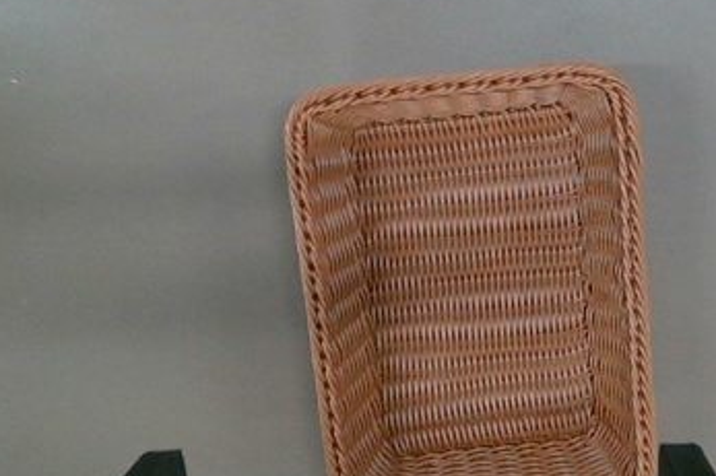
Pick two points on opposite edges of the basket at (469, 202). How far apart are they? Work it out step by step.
Physical size ≈ 24.1 cm
Opposite edges: (310, 315), (645, 285)
Size in pixels = √((645 - 310)² + (315 - 285)²) = 336 px
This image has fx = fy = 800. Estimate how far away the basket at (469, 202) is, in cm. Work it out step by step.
Distance from the camera = focal length × physical size / size in pixels = 800 × 24.1 / 336 = 57.4 cm
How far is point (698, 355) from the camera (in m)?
0.64
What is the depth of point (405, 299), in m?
0.64
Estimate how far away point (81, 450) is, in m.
0.67
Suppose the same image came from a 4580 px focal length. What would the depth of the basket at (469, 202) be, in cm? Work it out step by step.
Distance from the camera = focal length × physical size / size in pixels = 4580 × 24.1 / 336 = 328.5 cm
